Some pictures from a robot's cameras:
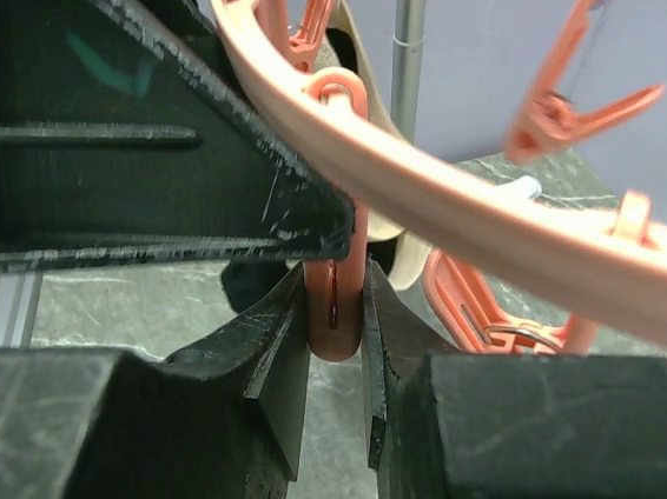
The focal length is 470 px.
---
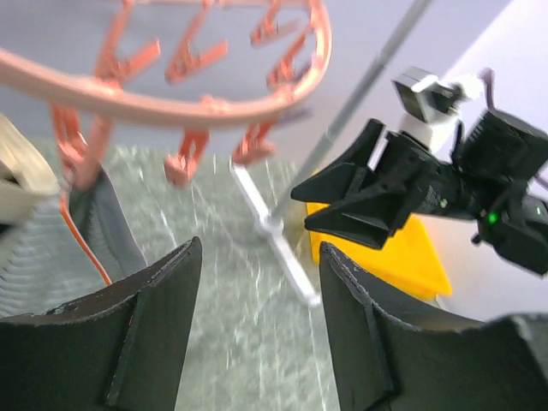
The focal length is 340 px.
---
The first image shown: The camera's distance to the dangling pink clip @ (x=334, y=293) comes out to one hundred fifteen millimetres.
